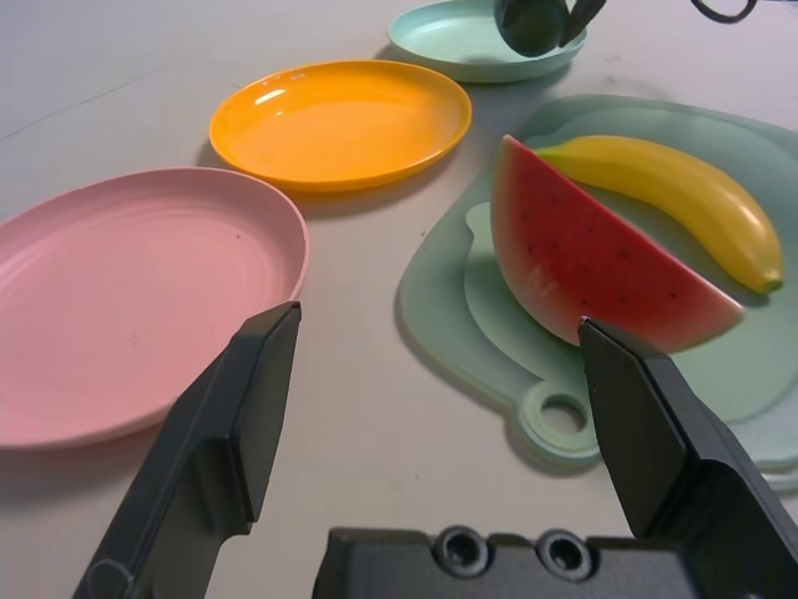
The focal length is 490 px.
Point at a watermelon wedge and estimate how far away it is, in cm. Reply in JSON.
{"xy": [575, 262], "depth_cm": 22.0}
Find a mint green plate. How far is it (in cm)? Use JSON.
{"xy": [461, 315], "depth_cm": 25.8}
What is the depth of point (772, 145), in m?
0.34
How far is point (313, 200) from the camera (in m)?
0.34
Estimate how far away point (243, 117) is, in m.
0.41
